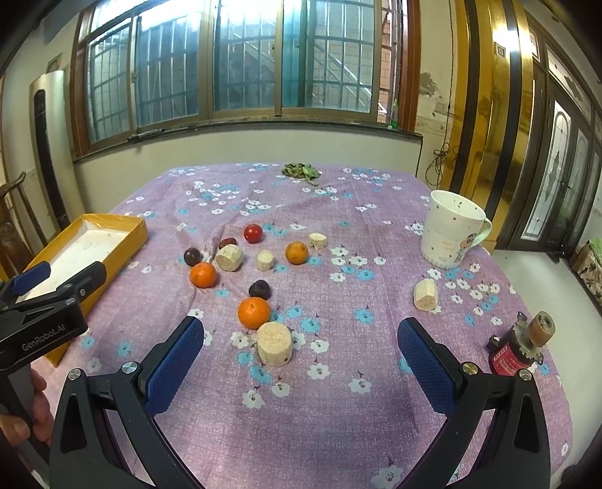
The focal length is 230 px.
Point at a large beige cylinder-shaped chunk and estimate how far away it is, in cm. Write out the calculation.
Location: (228, 257)
Edges: (221, 249), (238, 266)
Apparent span = sqrt((238 - 221)^2 + (266 - 249)^2) = 24 px
Physical span ≈ 3.3 cm
Distance = focal length * physical span / apparent span = 230 * 3.3 / 24 = 31.6 cm
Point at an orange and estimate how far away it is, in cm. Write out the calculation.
Location: (254, 311)
Edges: (237, 313), (270, 313)
Apparent span = 270 - 237 = 33 px
Physical span ≈ 3.4 cm
Distance = focal length * physical span / apparent span = 230 * 3.4 / 33 = 23.7 cm
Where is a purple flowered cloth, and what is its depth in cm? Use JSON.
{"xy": [345, 416], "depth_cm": 15.9}
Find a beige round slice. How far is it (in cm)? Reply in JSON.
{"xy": [274, 340], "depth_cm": 20.0}
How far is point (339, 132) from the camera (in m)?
1.226
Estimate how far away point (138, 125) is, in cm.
125.5
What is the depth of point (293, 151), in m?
1.295
